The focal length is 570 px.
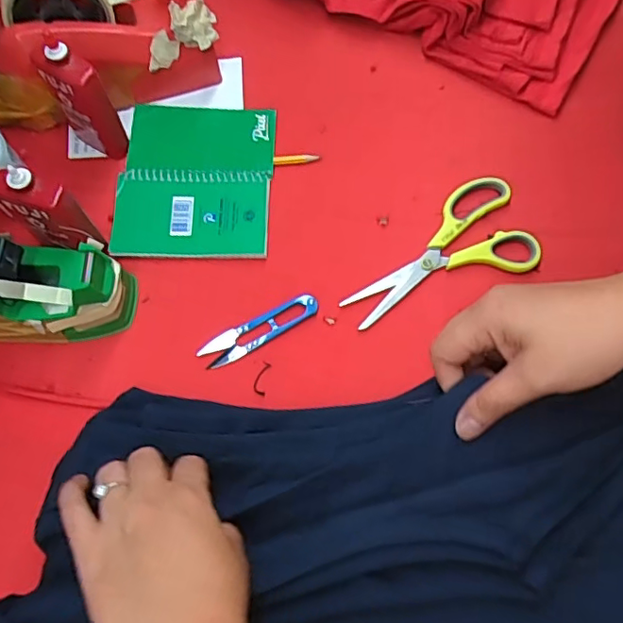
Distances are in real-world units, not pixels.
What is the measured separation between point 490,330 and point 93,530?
265 millimetres

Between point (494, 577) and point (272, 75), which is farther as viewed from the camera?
point (272, 75)

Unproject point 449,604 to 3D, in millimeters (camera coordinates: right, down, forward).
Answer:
(92, 194, 379)

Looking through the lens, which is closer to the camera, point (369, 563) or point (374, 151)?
point (369, 563)

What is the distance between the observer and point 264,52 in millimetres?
577

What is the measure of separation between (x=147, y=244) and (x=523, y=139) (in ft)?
1.195

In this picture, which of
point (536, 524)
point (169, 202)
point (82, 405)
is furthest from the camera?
point (169, 202)

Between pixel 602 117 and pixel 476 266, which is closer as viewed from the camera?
pixel 476 266

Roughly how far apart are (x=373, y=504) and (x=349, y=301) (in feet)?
0.553

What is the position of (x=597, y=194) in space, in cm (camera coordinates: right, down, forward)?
(26.5, -10.8, 52.9)

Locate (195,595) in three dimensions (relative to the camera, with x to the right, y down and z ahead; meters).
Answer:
(-0.060, 0.147, 0.295)

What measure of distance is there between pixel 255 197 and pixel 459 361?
24.0 centimetres

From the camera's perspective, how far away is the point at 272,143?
1.757ft

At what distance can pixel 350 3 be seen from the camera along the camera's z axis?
577mm

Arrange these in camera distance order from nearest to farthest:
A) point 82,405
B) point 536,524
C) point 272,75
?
point 536,524
point 82,405
point 272,75

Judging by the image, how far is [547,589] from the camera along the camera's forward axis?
0.367 meters

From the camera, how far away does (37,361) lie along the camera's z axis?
1.523ft

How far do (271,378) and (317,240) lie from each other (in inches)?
5.14

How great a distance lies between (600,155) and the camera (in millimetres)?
549

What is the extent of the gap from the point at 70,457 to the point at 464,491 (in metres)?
0.280

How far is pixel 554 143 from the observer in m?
0.548

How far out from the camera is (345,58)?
56.8 cm

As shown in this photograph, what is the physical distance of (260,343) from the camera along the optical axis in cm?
47.0
